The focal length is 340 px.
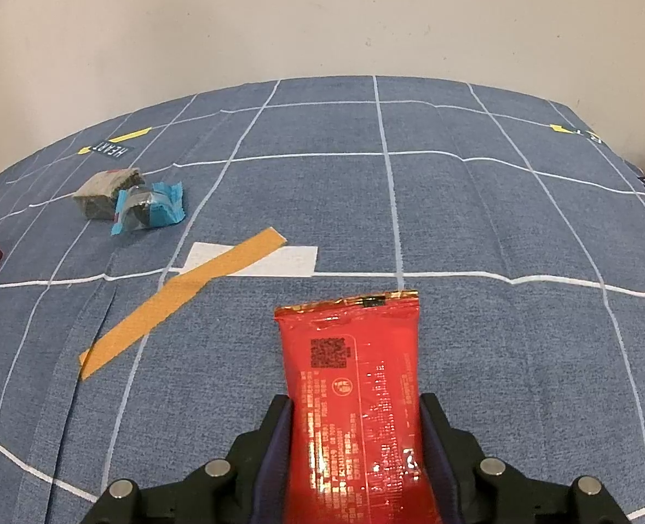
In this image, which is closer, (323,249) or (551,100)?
(323,249)

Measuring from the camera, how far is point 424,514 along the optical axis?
2.89 inches

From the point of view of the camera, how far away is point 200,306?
16.2 centimetres

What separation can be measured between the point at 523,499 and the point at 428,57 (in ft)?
1.563

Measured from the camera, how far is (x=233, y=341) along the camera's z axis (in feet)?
0.480

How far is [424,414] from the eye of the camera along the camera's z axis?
93mm

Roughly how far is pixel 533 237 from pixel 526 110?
269 millimetres

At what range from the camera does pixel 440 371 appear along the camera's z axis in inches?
5.00

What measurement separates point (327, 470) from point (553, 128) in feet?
1.338

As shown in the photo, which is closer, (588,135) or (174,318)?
(174,318)

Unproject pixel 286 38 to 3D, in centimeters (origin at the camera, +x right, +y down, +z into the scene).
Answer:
(-5.4, -30.7, 38.3)

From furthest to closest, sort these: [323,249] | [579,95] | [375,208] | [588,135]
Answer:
[579,95] → [588,135] → [375,208] → [323,249]

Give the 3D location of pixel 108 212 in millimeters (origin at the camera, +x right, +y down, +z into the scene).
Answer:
(-170, -46, 228)

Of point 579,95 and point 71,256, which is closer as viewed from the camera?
point 71,256

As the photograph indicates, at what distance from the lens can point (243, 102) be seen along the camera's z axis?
0.374 meters

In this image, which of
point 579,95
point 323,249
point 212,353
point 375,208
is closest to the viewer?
point 212,353

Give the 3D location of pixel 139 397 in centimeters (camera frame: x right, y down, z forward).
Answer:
(-8.6, 5.8, 13.0)

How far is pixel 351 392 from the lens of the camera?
0.342 feet

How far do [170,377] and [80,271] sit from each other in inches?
5.12

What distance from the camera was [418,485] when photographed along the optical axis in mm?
80

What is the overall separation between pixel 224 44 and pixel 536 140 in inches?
16.16

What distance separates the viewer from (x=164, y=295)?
0.170 meters

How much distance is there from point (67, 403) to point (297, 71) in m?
0.453
